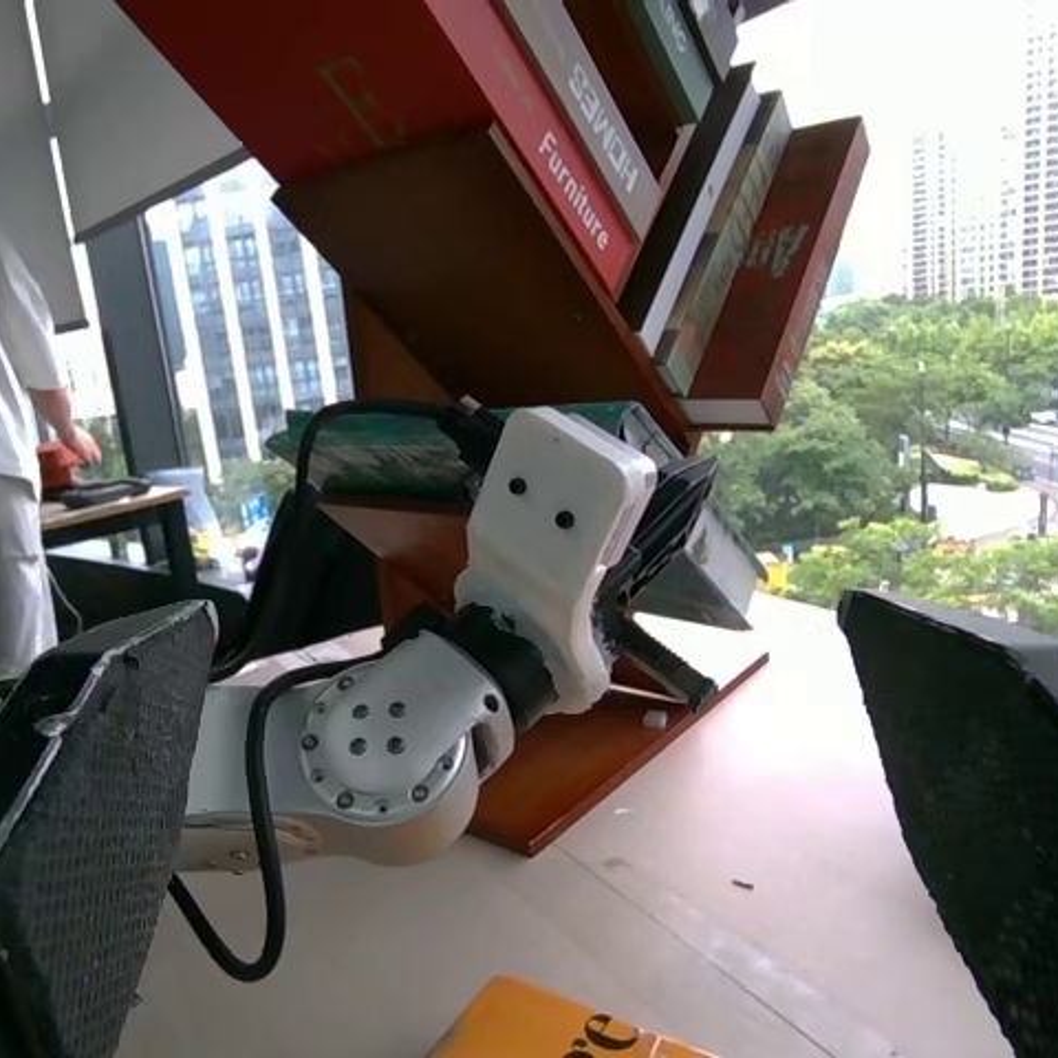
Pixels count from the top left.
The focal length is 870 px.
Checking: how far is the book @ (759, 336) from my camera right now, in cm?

40.2

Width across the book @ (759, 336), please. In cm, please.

4.0

